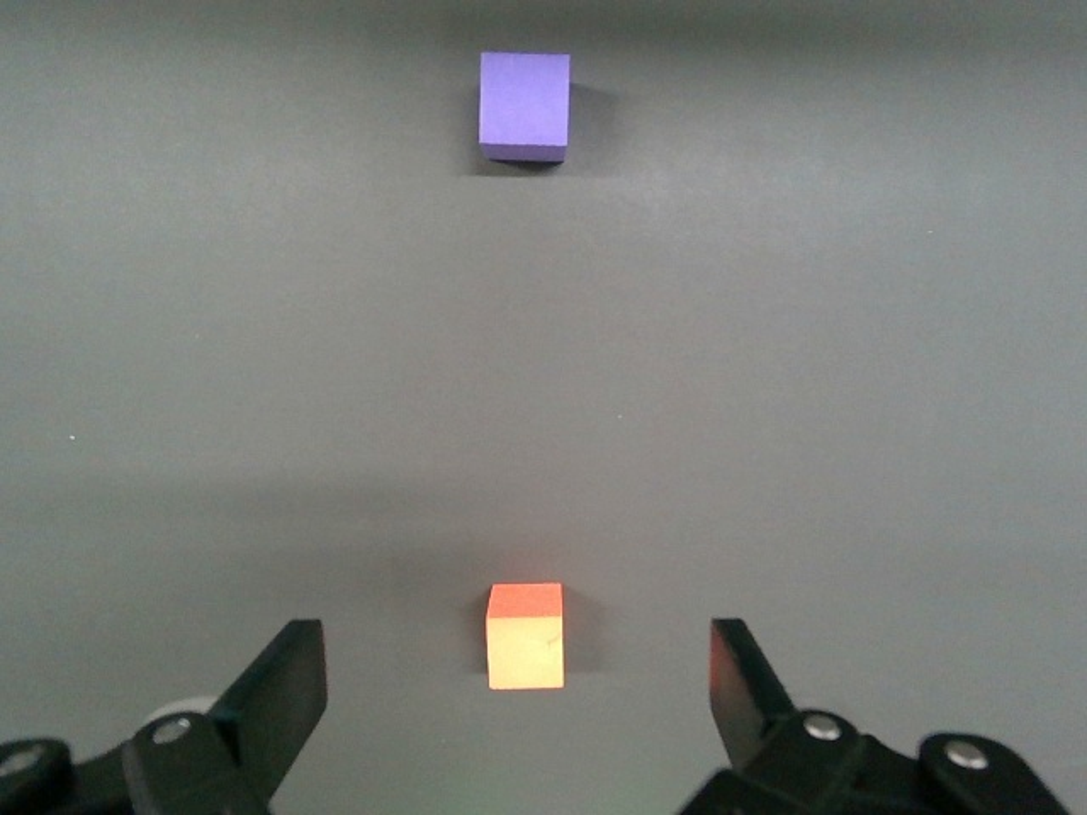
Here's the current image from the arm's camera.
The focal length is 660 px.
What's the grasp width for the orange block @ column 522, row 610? It measures about 58 mm.
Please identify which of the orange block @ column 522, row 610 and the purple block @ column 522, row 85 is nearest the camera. I'd say the purple block.
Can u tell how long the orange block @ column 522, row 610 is Estimated 82 mm.
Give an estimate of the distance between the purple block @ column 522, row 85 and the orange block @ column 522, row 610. roughly 393 mm
